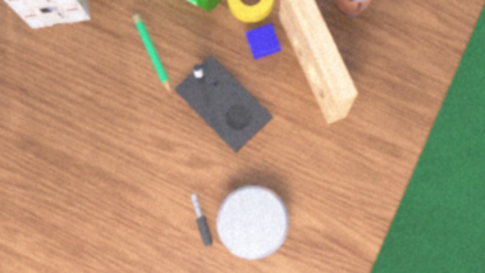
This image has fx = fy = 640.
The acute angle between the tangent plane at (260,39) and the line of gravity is 90 degrees.
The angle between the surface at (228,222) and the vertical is 90 degrees.
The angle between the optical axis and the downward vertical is 11 degrees.
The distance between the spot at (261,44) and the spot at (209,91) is 4 inches.
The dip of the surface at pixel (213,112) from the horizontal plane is 0 degrees.
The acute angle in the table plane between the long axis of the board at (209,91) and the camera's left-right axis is 46 degrees.
